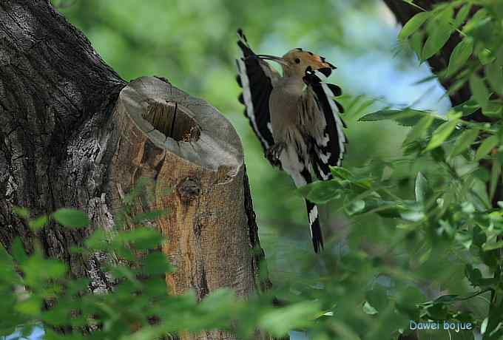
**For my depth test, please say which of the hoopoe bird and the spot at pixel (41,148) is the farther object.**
My answer is the hoopoe bird.

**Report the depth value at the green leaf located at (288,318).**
76 cm or so.

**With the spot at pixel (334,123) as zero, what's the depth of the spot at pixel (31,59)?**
Estimated -22 cm.

